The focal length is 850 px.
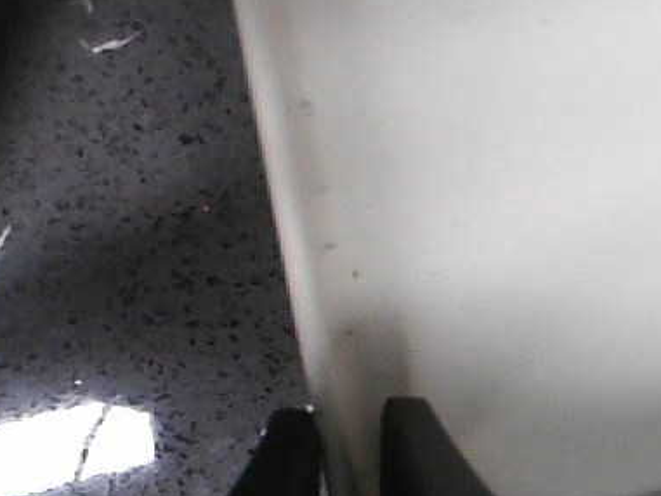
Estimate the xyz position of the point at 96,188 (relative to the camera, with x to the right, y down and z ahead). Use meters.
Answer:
(-0.054, -0.014, 0.197)

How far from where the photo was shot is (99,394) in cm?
19.9

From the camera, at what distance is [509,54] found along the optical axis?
0.148m

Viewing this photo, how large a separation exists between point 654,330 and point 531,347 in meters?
0.022

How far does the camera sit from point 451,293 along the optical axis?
138 mm

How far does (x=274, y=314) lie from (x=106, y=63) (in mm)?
70

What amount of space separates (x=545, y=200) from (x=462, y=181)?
0.58 inches

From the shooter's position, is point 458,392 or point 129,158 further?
point 129,158

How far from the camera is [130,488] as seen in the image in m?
0.200

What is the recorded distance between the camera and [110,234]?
198mm

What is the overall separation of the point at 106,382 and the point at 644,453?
0.119 m

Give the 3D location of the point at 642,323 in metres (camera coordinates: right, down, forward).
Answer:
(0.052, 0.013, 0.141)

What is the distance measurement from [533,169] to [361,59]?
0.113ft

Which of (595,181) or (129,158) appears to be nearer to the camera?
(595,181)

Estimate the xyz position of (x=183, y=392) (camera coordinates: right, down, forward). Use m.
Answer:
(-0.034, 0.034, 0.201)

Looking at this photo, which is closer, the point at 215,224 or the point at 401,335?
the point at 401,335

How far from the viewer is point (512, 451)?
135mm

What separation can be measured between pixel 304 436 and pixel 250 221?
0.342ft

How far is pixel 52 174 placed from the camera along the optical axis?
7.73 inches

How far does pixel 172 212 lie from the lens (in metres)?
0.199

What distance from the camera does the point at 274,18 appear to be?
0.479 feet
